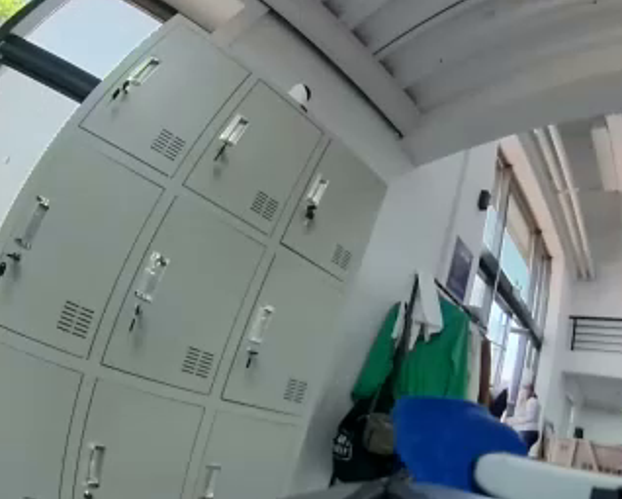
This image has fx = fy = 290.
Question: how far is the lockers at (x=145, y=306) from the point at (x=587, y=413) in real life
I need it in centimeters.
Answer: Best guess: 771.8 centimeters.

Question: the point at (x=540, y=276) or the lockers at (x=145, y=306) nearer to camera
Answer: The lockers at (x=145, y=306), it seems.

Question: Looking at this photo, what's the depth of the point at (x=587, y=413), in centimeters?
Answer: Roughly 388.7 centimeters from the viewpoint.

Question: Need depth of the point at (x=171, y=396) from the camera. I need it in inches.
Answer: Close to 24.6 inches.

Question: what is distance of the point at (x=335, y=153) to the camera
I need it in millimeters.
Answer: The depth is 1021 millimeters.

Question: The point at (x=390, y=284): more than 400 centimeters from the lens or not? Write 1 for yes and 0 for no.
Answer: 0

